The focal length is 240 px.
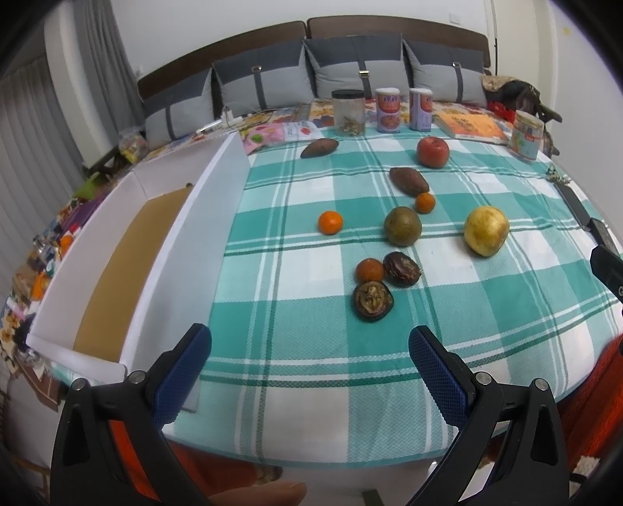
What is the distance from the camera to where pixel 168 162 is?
0.459 meters

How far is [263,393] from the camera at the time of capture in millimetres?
200

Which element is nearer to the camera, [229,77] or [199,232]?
[199,232]

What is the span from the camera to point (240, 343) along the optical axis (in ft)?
0.784

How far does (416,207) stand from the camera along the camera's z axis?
32.3 cm

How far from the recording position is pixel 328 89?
3.625 ft

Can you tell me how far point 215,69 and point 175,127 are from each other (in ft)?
1.460

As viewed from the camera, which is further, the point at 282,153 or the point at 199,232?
the point at 282,153

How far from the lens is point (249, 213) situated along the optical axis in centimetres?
39.1

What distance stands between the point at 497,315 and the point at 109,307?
1.819 feet

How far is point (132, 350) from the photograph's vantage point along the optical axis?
0.137 m

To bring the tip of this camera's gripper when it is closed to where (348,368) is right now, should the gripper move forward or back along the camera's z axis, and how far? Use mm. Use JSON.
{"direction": "forward", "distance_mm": 74}

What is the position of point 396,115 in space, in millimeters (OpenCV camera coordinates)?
(223, -359, 503)

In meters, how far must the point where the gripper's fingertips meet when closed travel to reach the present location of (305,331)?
0.116

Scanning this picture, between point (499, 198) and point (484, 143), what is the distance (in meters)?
0.293

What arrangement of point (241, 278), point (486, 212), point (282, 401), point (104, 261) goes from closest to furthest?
point (282, 401), point (486, 212), point (241, 278), point (104, 261)

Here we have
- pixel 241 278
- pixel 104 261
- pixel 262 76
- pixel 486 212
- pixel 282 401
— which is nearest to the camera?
pixel 282 401

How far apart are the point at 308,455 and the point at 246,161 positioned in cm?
52.0

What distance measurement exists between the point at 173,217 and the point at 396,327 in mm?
443

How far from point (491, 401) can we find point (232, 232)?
373mm

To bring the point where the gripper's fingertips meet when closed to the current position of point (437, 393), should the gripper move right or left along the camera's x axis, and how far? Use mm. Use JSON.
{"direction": "right", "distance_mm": 51}

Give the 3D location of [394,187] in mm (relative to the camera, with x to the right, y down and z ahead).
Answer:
(146, -120, 378)

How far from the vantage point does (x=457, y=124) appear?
505mm

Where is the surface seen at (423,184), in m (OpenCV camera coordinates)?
(0.178, -0.113, 0.329)

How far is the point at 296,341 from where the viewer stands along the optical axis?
9.14 inches

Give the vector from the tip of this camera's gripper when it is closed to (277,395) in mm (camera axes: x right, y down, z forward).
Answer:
(-29, 94, 66)

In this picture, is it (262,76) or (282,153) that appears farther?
(262,76)
